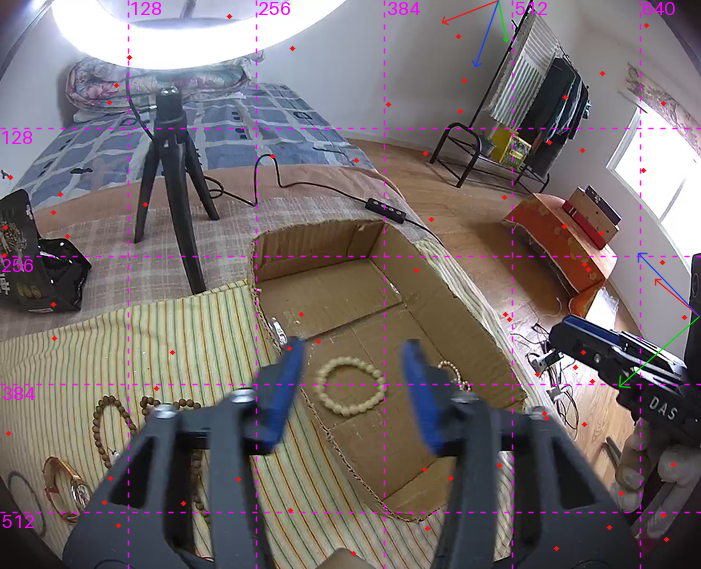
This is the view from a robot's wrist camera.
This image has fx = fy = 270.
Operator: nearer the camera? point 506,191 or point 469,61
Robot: point 469,61
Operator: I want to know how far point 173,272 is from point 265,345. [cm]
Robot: 13.8 centimeters
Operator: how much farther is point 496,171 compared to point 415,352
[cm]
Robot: 212.6 centimeters
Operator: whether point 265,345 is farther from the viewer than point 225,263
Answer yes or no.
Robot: no
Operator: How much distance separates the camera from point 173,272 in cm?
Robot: 25.2 centimeters
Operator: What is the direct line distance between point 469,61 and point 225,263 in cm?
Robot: 212.0 centimeters
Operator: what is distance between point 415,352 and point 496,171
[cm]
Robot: 274.9 centimeters
